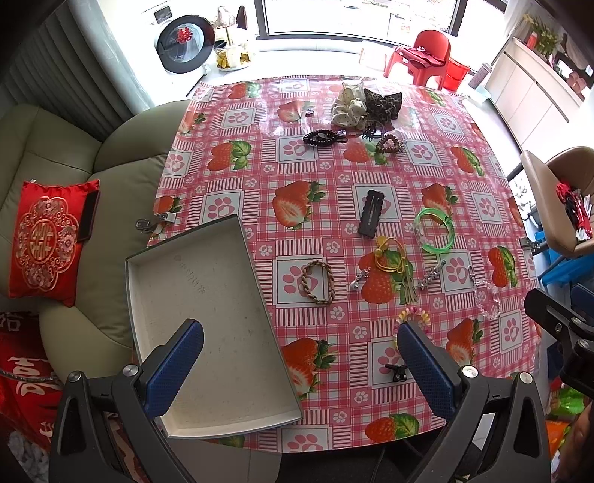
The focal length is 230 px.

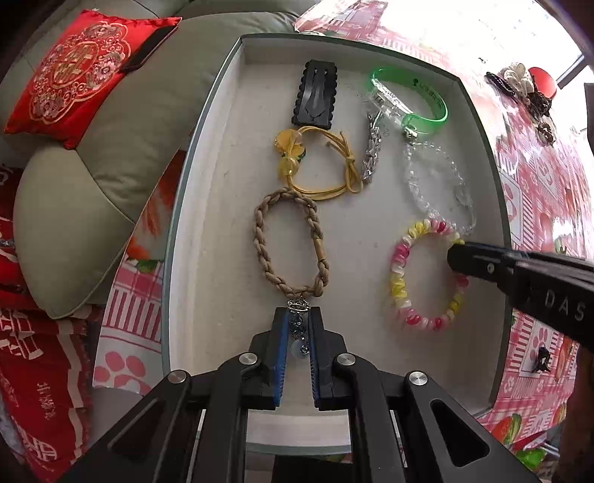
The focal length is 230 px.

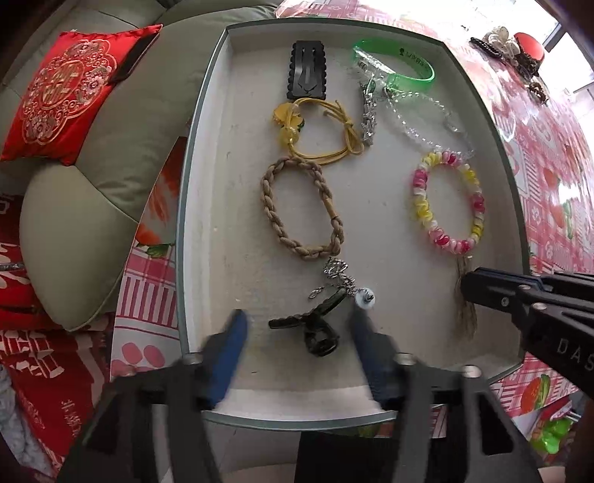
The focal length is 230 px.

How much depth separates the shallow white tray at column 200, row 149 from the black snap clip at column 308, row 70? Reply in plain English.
Behind the shallow white tray at column 200, row 149, at a greater camera distance, sits the black snap clip at column 308, row 70, by 2.5 cm.
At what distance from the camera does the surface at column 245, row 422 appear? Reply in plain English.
From where the picture was taken, the surface at column 245, row 422 is about 8.8 cm away.
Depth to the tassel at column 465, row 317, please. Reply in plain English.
Seen from the camera, the tassel at column 465, row 317 lies at a depth of 12.1 cm.
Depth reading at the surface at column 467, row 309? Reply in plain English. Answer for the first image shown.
Relative to the camera, the surface at column 467, row 309 sits at a depth of 28.4 cm.
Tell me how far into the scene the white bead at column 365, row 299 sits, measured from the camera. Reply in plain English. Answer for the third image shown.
From where the picture was taken, the white bead at column 365, row 299 is about 12.0 cm away.
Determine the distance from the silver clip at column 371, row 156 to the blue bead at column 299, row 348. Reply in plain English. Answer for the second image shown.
The segment joining the silver clip at column 371, row 156 and the blue bead at column 299, row 348 has a length of 13.1 cm.
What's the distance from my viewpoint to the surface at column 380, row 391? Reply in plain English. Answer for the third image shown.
The surface at column 380, row 391 has a depth from the camera of 6.2 cm.
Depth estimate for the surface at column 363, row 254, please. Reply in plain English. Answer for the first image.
The surface at column 363, row 254 appears at a camera distance of 33.0 cm.
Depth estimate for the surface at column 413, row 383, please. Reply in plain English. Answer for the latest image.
The surface at column 413, row 383 is at a depth of 5.8 cm.
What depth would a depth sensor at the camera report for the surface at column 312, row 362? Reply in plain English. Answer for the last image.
The surface at column 312, row 362 lies at roughly 12.1 cm from the camera.
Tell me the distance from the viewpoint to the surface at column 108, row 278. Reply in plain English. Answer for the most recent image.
From the lens, the surface at column 108, row 278 is about 27.0 cm away.
